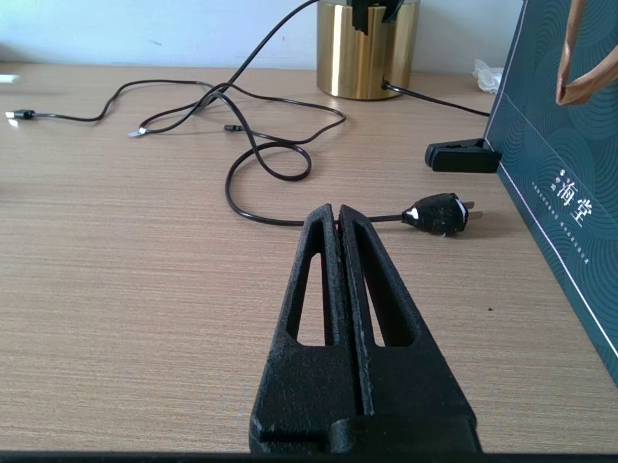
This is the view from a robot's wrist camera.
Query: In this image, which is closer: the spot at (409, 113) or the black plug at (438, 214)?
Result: The black plug at (438, 214).
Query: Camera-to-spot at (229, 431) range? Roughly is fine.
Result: 19 cm.
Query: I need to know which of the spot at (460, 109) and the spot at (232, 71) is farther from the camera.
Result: The spot at (232, 71).
